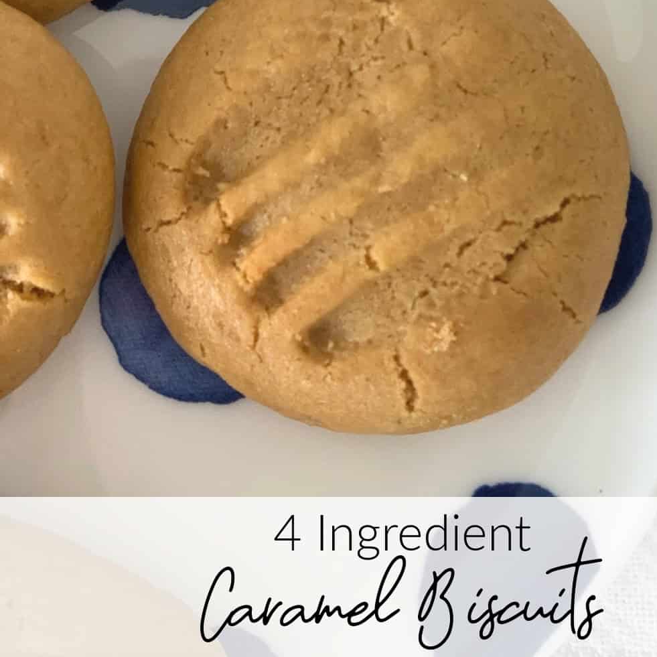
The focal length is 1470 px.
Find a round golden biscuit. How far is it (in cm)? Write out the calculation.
Location: (380, 189)
Edges: (128, 185), (624, 194)
Size in pixels = √((624 - 128)² + (194 - 185)²) = 496 px
Physical size ≈ 6.0 cm
Distance = focal length · physical size / size in pixels = 1470 · 6.0 / 496 = 17.8 cm
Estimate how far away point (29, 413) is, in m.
0.191
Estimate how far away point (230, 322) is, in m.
0.177
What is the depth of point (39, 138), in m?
0.168
